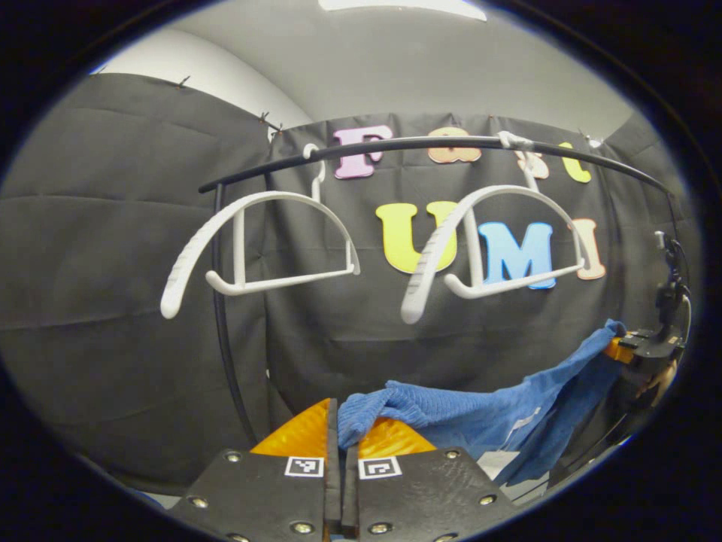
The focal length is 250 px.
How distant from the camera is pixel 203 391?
2.081 feet

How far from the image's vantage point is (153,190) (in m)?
0.541

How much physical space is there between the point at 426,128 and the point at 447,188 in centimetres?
41.5

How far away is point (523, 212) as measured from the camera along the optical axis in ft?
2.530

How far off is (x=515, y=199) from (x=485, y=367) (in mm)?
735

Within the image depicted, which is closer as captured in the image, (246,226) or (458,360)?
(458,360)

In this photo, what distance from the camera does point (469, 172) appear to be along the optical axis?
0.892m

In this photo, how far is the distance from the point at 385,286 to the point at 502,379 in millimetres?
613

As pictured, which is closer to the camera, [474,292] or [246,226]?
[474,292]

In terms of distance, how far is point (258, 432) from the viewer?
28.48 inches

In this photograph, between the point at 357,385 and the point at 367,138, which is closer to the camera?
the point at 357,385

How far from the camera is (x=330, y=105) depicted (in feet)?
7.459

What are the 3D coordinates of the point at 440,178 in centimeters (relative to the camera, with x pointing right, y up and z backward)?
(34.5, 44.4, -92.0)

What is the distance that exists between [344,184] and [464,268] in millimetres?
649

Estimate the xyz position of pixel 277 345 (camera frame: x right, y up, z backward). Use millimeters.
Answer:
(-334, -340, -884)

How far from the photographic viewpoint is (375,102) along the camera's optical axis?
7.242ft

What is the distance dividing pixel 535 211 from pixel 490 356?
2.157ft

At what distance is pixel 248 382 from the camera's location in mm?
783

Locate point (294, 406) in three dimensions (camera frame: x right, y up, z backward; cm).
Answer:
(-27.2, -66.1, -84.8)

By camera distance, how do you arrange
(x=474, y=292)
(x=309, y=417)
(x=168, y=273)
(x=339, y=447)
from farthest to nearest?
(x=168, y=273)
(x=474, y=292)
(x=309, y=417)
(x=339, y=447)

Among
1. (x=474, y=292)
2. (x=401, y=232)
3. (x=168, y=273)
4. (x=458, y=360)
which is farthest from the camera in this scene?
(x=401, y=232)

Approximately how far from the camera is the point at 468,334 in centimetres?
74.9

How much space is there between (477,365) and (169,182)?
1.335 metres
